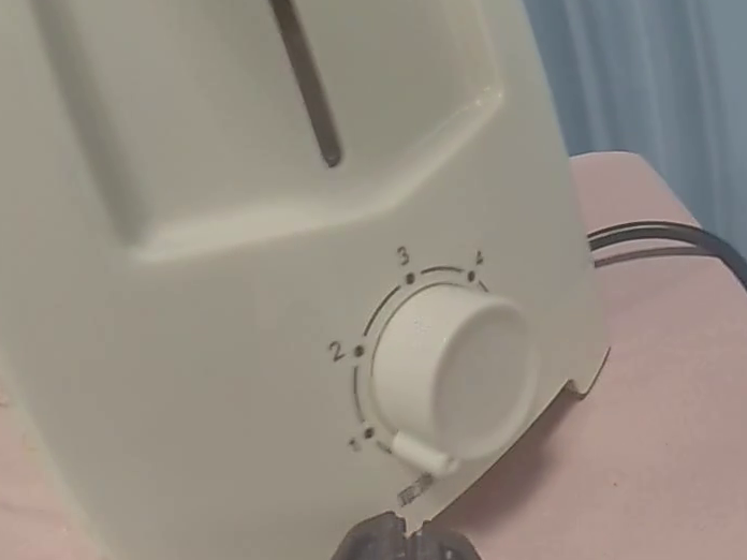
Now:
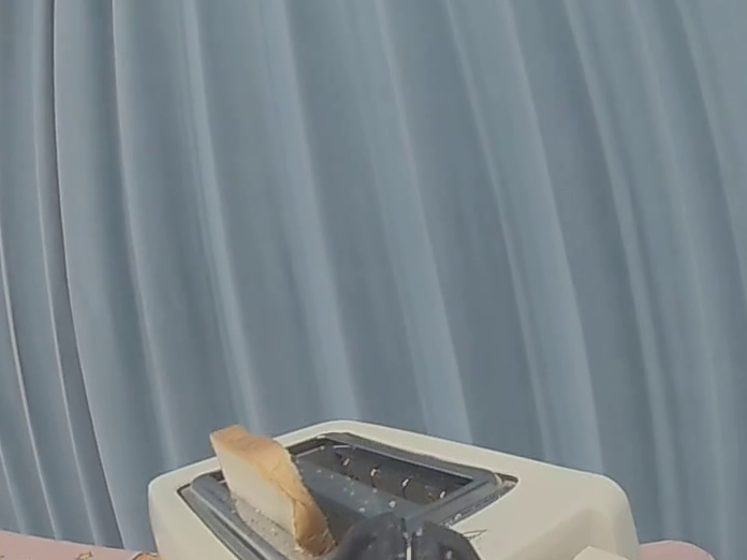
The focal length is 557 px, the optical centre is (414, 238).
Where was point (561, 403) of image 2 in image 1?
hidden
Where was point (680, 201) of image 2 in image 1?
out of view
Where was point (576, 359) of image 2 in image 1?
hidden
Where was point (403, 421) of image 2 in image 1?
hidden
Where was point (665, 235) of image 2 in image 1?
out of view
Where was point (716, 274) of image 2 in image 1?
out of view
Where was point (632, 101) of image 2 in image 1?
out of view
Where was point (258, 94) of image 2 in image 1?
out of view
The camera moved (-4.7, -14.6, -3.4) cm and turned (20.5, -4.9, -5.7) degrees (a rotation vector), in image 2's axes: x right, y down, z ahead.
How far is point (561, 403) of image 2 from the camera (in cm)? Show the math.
Match in image 1: hidden, so can't triangulate
Depth ≈ 81.8 cm
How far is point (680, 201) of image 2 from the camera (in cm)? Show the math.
Match in image 1: out of view, so can't triangulate
Depth ≈ 76.1 cm
